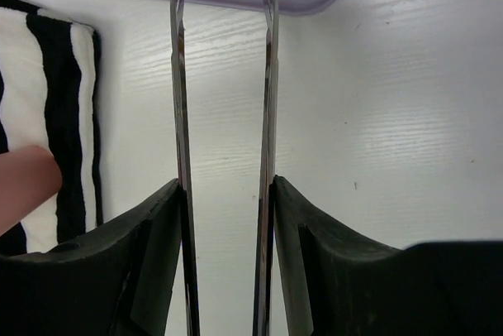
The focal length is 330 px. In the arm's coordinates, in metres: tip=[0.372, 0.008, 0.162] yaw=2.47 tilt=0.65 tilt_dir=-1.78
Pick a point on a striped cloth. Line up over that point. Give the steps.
Striped cloth: pixel (35, 56)
Going straight down, the gripper lands at: (285, 117)
Error right in the picture: about -0.248 m
Error up in the picture: about 0.049 m
Picture right, in the arm's axes = (cos(yaw), sin(yaw)) = (cos(2.47), sin(2.47)) = (-0.783, 0.622)
Picture up, in the arm's axes = (-sin(yaw), cos(yaw)) = (-0.622, -0.783)
Move = error right * picture right + error up * picture up = -0.248 * (-0.783, 0.622) + 0.049 * (-0.622, -0.783) = (0.164, -0.193) m
Goal = tip + move = (0.372, 0.008) + (0.164, -0.193) = (0.536, -0.185) m
Length of the move = sqrt(0.164^2 + (-0.193)^2) = 0.253 m
Lined up before the move (within 0.02 m)? 0.253 >= 0.02, so no
